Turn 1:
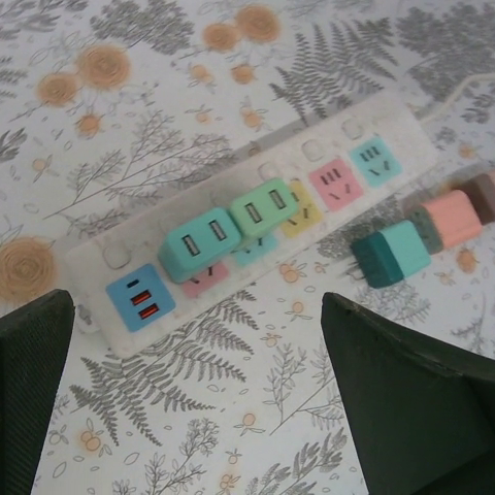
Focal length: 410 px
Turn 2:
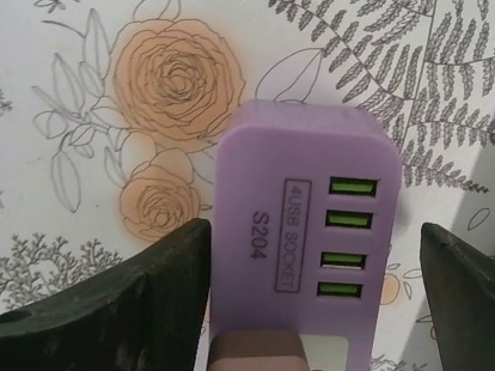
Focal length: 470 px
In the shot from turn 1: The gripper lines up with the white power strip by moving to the left.
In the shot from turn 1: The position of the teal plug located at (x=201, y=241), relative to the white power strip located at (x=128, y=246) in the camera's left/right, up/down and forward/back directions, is 4.7 centimeters right, 0.3 centimeters up and 3.8 centimeters back.
